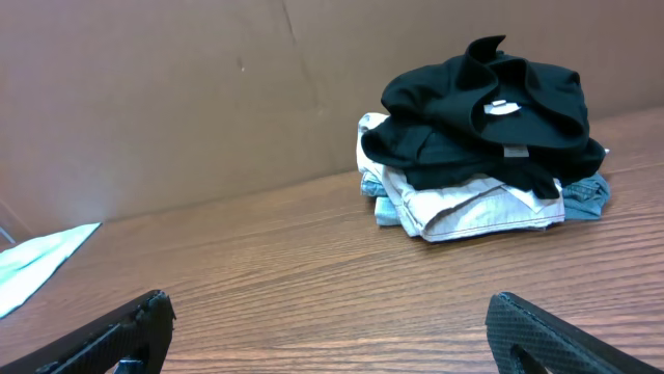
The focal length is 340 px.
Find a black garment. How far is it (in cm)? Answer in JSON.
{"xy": [439, 139], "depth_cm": 36.5}
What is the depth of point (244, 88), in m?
0.582
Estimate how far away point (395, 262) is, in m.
0.384
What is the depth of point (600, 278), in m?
0.289
